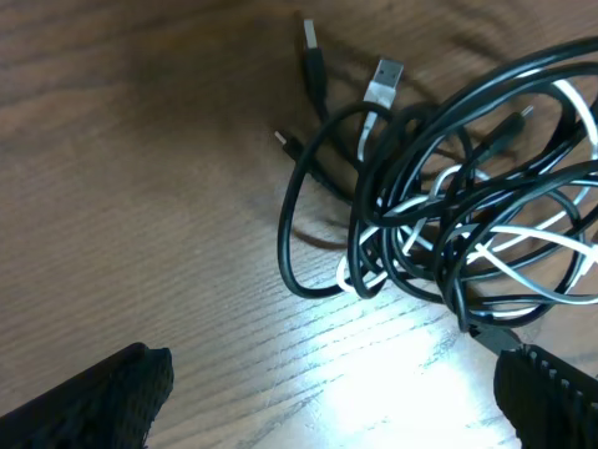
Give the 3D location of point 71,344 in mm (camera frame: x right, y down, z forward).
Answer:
(-113, 60, 213)

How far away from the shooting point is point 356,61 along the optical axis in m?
0.200

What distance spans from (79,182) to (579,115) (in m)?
0.227

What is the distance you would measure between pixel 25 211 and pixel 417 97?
7.87 inches

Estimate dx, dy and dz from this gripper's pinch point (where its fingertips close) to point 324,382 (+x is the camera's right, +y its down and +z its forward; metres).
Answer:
(0.006, 0.052, 0.126)

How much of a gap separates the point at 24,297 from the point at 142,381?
162mm

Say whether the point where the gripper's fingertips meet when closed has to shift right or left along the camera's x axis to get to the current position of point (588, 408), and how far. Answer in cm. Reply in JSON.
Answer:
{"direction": "right", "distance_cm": 3.9}

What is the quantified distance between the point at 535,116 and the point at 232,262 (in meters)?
0.179

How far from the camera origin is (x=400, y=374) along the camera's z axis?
22.2 centimetres

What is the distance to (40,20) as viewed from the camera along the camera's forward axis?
0.194m

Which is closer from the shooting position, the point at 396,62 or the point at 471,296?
the point at 396,62

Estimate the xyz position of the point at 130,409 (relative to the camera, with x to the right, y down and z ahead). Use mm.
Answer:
(-32, 35, 79)

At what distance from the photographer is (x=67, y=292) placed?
0.688 feet

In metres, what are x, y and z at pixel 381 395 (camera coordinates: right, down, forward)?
(0.047, 0.096, 0.223)

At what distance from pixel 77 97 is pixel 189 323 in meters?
0.121

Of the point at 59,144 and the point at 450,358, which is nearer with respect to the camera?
the point at 59,144

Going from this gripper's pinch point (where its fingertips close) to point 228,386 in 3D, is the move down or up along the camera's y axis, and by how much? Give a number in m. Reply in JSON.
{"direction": "down", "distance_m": 0.052}

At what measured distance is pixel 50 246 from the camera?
207 millimetres

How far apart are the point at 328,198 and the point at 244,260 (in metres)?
0.053

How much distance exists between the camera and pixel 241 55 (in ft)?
0.652

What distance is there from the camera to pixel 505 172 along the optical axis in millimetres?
209

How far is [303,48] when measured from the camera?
19.9 cm

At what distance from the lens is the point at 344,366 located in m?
0.220

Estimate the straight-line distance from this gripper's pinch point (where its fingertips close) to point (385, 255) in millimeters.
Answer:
80
